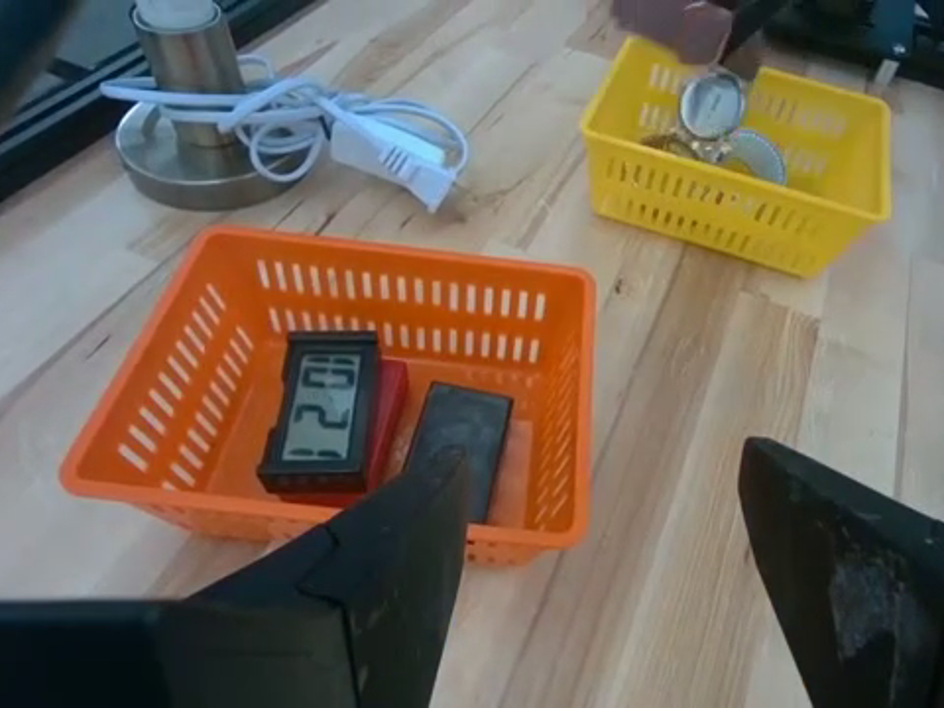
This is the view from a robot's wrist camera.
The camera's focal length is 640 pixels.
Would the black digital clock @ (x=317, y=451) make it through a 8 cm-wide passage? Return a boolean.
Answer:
true
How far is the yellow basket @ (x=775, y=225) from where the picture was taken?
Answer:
31.8 cm
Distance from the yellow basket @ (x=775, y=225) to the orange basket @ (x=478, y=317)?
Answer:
15.9 cm
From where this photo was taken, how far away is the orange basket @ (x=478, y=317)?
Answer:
26.7 cm
